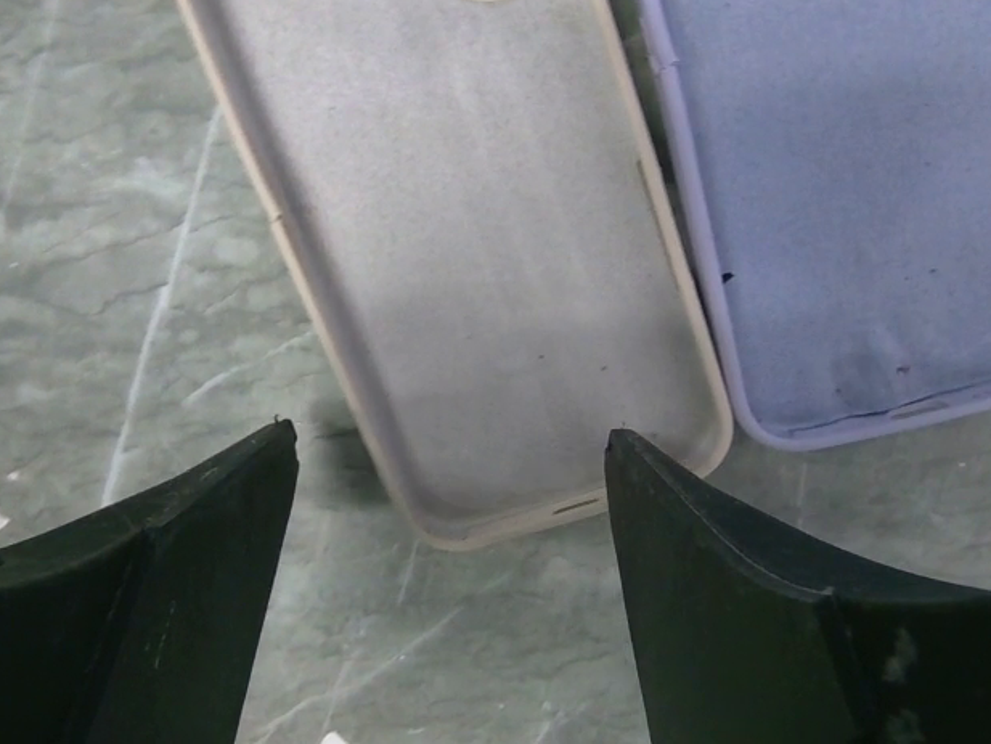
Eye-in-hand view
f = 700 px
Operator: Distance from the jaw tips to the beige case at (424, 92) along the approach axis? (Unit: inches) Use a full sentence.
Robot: To be level with the beige case at (424, 92), the gripper must still advance 2.0 in.
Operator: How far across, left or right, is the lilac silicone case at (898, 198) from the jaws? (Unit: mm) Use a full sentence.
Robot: For the fingers to line up with the lilac silicone case at (898, 198), the hand should shift 91 mm to the right.
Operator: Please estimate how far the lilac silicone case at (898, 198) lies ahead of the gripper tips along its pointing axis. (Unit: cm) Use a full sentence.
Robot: The along-axis distance from the fingertips to the lilac silicone case at (898, 198) works out to 3.2 cm.
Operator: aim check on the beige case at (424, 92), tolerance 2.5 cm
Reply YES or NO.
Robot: NO
